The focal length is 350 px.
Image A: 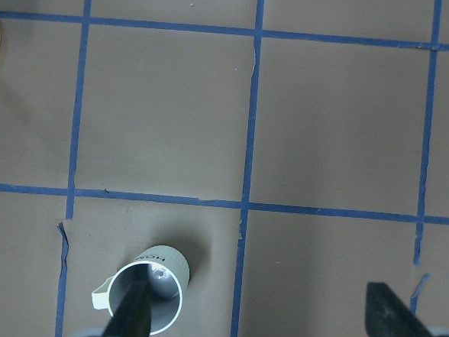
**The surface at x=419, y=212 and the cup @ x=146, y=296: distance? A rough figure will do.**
18 inches.

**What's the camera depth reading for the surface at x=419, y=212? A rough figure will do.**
19 inches.

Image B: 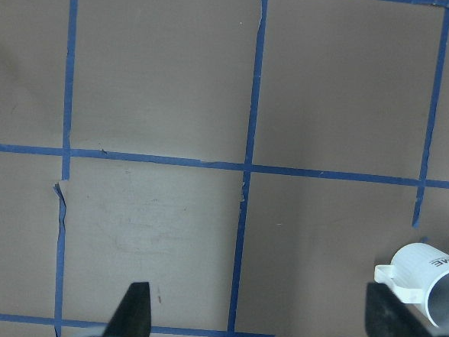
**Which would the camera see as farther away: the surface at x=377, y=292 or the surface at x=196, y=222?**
The surface at x=196, y=222.

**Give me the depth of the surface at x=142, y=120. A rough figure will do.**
18 inches.

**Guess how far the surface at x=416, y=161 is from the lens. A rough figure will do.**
19 inches.

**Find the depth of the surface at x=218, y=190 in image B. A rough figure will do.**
19 inches.

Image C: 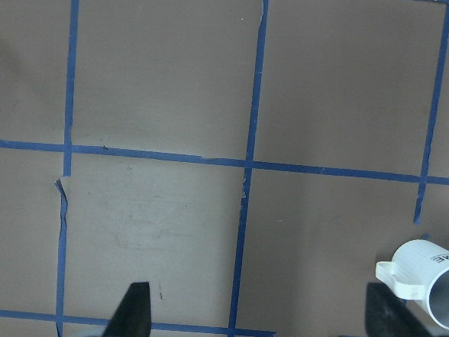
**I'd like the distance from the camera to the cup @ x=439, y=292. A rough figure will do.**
18 inches.

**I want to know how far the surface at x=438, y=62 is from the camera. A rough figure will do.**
18 inches.

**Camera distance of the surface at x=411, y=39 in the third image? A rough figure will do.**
18 inches.

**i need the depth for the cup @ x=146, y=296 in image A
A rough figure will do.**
5 inches.

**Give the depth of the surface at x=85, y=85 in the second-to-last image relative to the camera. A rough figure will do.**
18 inches.

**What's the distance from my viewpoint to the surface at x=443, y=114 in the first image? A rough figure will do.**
19 inches.

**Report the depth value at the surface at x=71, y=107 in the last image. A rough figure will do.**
18 inches.

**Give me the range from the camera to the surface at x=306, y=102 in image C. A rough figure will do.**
18 inches.

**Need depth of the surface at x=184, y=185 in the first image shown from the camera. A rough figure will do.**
19 inches.

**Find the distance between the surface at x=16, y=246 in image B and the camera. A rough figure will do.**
19 inches.

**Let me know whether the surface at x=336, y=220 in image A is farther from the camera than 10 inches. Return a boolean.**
True

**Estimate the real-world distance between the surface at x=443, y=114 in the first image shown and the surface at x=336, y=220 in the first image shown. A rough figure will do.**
8 inches.

